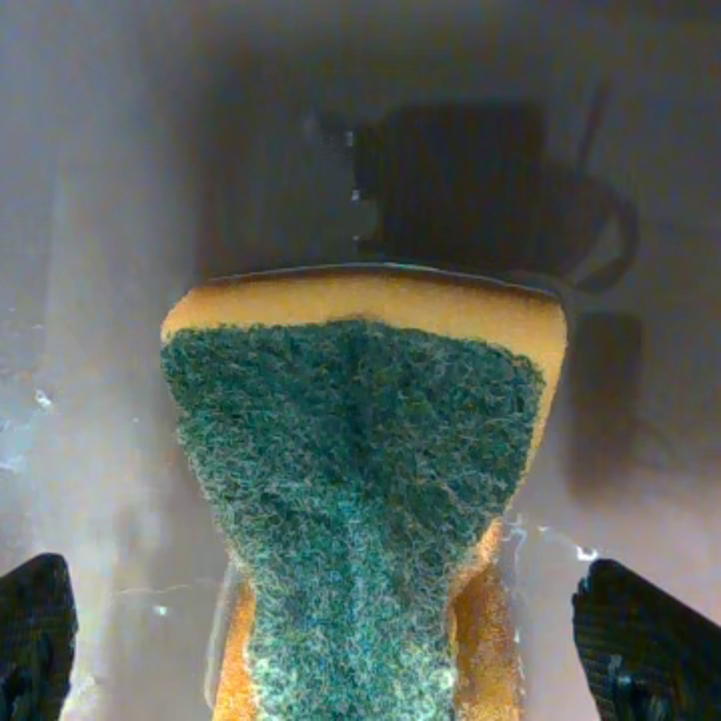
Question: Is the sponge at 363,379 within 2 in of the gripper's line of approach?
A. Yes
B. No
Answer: A. Yes

